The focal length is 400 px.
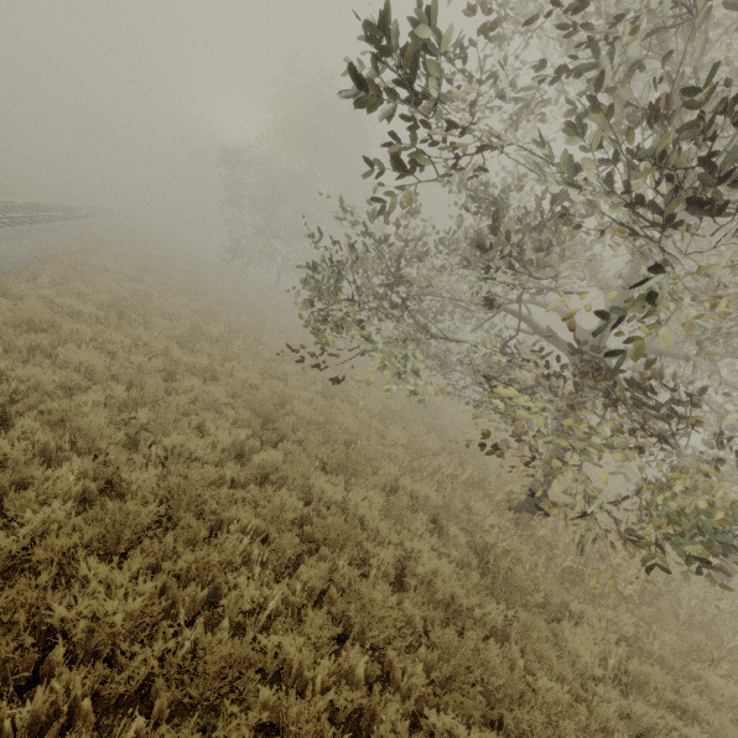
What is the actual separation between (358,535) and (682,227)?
17.7 ft

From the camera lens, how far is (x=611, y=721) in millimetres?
4672

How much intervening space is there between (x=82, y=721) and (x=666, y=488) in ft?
18.8

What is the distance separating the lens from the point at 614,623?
6.87 metres

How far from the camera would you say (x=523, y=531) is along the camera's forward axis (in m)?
7.50

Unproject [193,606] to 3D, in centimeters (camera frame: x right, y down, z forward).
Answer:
(-181, 245, 408)

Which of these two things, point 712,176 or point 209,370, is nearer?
point 712,176

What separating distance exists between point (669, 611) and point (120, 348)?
12.3 m

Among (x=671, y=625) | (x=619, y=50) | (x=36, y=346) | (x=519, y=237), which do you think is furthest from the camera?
(x=36, y=346)

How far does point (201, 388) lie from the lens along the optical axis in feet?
28.9

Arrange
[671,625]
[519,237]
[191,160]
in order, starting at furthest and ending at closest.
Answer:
[191,160] > [671,625] > [519,237]

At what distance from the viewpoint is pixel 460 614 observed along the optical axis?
5.60m

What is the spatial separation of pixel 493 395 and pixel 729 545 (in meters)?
3.43

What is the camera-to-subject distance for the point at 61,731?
281cm

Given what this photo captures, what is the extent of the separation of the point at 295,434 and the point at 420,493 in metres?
3.21

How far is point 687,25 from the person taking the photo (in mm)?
3388

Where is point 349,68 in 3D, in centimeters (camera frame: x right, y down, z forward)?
(-14, -214, 283)

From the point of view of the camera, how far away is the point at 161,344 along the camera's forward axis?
35.0 feet

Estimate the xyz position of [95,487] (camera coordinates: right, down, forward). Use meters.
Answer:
(-3.48, 1.51, 5.02)

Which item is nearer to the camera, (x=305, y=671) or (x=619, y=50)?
(x=619, y=50)

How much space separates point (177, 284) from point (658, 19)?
19504mm

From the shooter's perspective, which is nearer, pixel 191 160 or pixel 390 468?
pixel 390 468
